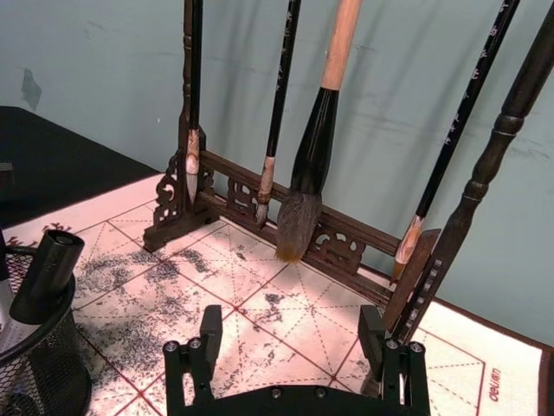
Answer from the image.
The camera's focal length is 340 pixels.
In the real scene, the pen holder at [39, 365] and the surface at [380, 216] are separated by 13 in, point to point.
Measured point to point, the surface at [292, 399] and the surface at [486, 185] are 7 in apart.
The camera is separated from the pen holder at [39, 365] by 7 in.
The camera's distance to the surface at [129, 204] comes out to 17 in.
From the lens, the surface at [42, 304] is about 7 in away.
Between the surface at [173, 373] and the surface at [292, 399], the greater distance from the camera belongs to the surface at [173, 373].
